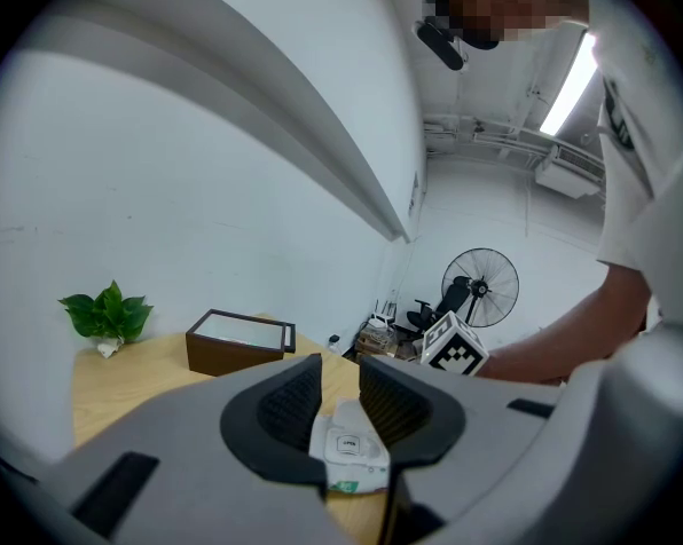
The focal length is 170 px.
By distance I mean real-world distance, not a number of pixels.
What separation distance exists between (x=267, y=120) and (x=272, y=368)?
656 millimetres

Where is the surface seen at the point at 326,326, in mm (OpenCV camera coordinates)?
(-106, 375, 1159)

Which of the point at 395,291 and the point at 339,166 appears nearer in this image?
the point at 339,166

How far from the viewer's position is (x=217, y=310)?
1.255ft

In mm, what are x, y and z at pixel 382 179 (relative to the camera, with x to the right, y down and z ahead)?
(236, -543, 918)

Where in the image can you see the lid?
[344,444]

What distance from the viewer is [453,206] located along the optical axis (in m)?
2.319

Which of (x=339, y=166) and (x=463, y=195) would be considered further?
(x=463, y=195)

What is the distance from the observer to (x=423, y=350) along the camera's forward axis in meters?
0.213

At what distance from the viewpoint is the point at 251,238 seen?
1.709ft

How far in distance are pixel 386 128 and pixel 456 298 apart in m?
2.371

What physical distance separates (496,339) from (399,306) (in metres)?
1.636

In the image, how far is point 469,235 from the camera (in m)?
2.235

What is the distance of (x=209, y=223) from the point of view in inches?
15.34

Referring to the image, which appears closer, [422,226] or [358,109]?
[358,109]

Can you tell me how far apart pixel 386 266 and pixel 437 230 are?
1087mm

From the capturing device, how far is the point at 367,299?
6.026 ft

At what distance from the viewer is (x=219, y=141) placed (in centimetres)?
33.1
